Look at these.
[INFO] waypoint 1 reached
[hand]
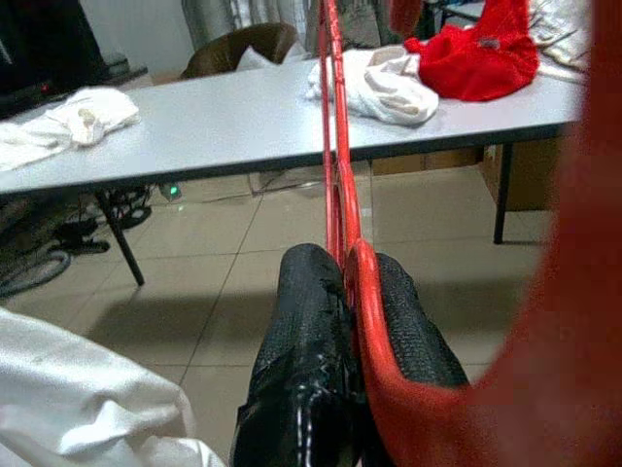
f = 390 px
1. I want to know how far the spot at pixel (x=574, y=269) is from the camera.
approximately 52 millimetres
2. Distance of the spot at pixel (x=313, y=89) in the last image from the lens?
approximately 671 millimetres
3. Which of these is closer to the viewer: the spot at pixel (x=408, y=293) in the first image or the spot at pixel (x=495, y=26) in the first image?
the spot at pixel (x=408, y=293) in the first image
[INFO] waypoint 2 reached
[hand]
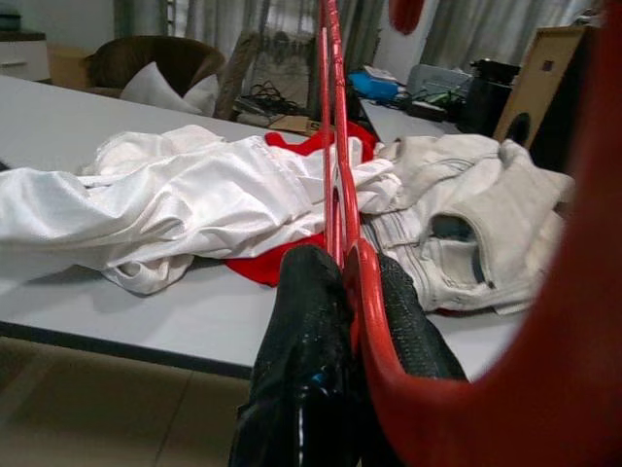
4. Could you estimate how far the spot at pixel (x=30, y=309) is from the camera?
approximately 298 millimetres
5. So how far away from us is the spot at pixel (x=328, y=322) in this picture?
approximately 65 millimetres
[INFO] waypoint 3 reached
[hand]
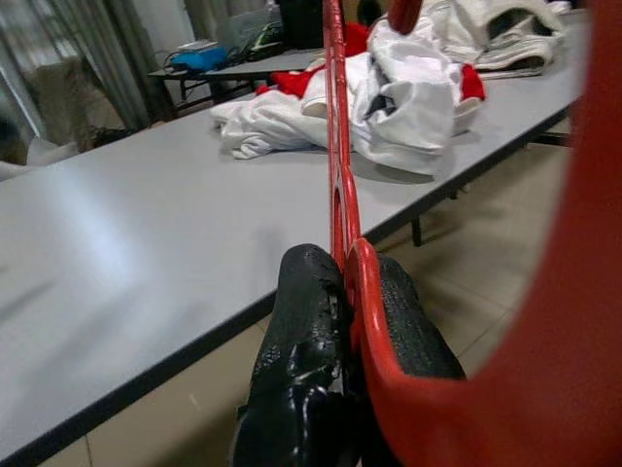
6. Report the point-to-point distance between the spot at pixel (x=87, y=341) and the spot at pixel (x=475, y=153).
approximately 349 millimetres
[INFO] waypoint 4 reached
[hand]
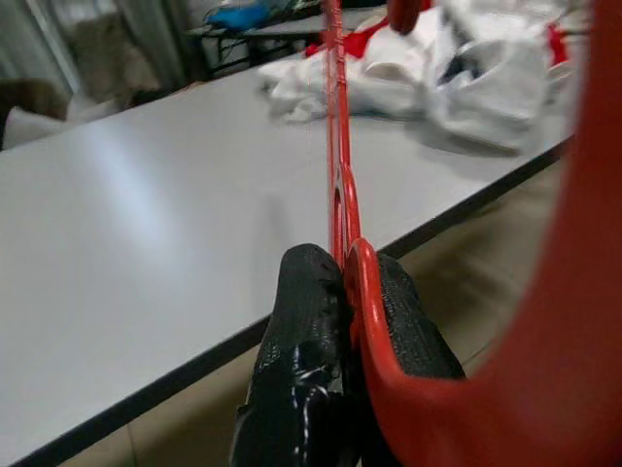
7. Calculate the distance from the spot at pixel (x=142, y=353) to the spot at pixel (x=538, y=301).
approximately 197 millimetres
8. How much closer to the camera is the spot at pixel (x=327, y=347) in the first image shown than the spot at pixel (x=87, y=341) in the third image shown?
187 millimetres
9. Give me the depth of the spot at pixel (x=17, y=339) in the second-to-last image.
approximately 264 millimetres
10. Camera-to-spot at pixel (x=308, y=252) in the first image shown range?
approximately 85 millimetres
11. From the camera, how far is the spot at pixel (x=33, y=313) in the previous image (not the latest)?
approximately 286 millimetres
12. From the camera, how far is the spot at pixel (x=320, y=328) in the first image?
approximately 62 millimetres
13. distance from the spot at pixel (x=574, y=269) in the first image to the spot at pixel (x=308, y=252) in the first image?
approximately 49 millimetres
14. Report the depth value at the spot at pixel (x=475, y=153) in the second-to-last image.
approximately 366 millimetres
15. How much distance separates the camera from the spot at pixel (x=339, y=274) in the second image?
approximately 84 millimetres
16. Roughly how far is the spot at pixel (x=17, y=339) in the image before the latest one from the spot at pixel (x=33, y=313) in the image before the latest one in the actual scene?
approximately 26 millimetres
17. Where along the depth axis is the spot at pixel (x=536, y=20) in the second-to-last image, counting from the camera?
approximately 567 millimetres
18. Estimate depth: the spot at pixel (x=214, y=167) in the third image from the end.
approximately 398 millimetres
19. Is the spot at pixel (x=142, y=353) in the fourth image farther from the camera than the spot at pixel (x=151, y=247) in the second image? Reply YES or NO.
NO
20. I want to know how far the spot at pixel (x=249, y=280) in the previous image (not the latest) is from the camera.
approximately 267 millimetres
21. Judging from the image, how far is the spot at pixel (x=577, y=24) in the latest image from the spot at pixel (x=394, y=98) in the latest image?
approximately 316 millimetres
